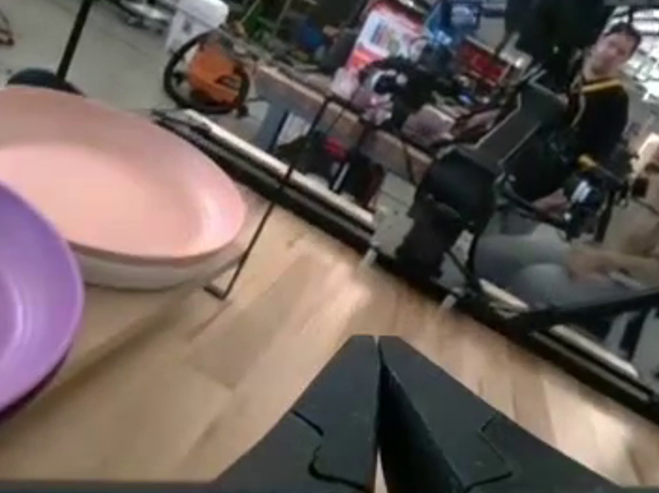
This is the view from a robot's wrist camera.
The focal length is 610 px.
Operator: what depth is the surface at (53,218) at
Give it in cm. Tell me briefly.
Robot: Roughly 38.4 centimeters from the viewpoint.
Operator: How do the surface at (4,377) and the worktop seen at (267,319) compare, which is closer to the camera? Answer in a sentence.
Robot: The surface at (4,377) is closest.
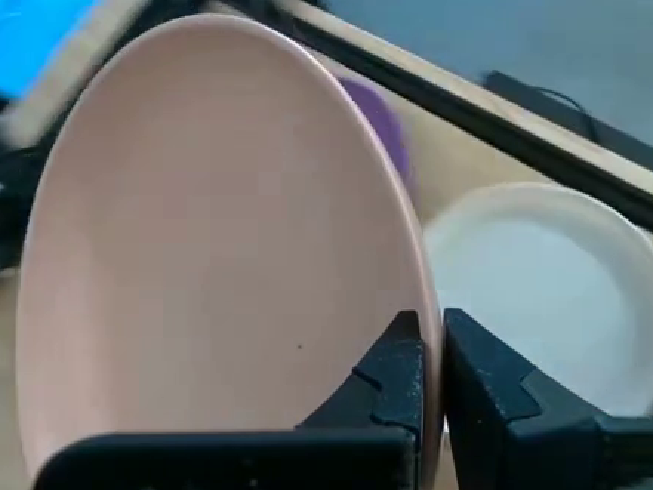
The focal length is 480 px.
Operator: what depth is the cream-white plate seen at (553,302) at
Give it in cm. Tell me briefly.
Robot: Roughly 31.9 centimeters from the viewpoint.
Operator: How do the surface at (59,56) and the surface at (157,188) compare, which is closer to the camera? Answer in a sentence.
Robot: The surface at (157,188) is closest.
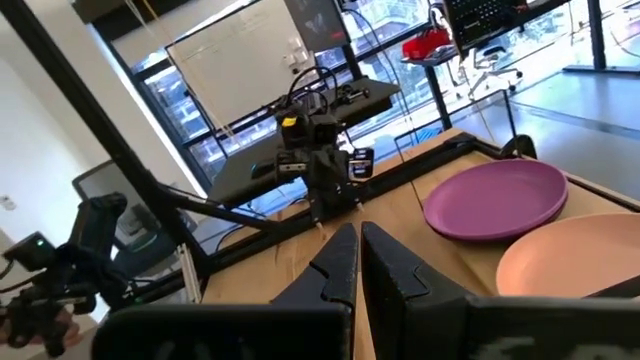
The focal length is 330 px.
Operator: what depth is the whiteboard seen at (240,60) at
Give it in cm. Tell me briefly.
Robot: Roughly 297.4 centimeters from the viewpoint.
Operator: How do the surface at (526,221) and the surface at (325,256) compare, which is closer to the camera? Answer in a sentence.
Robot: The surface at (325,256) is closest.
